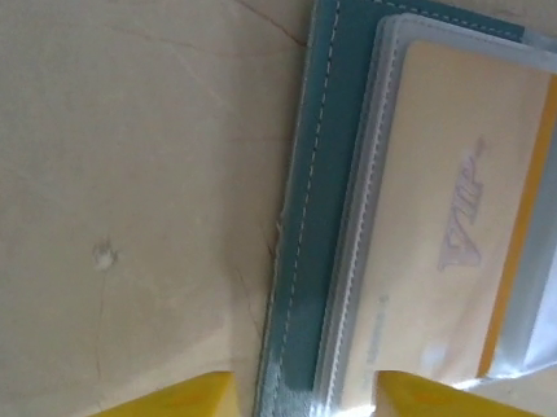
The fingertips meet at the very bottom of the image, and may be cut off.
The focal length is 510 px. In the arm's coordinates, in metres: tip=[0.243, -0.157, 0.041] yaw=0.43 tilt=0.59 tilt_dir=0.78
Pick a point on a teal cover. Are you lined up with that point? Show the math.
Teal cover: at (328, 153)
Where the gripper would land: (245, 340)
Error right in the picture ≈ 0.017 m
Error up in the picture ≈ 0.042 m
Picture right, in the arm's axes = (cos(yaw), sin(yaw)) = (cos(0.43), sin(0.43)) = (0.909, 0.417)
Picture up, in the arm's axes = (-sin(yaw), cos(yaw)) = (-0.417, 0.909)
Move = error right · picture right + error up · picture up = 0.017 · (0.909, 0.417) + 0.042 · (-0.417, 0.909) = (-0.002, 0.045) m
Target = tip + move = (0.243, -0.157) + (-0.002, 0.045) = (0.241, -0.112) m
Distance to move = √((-0.002)² + 0.045²) = 0.045 m
Lined up (within 0.02 m)? 0.045 ≥ 0.02, so no
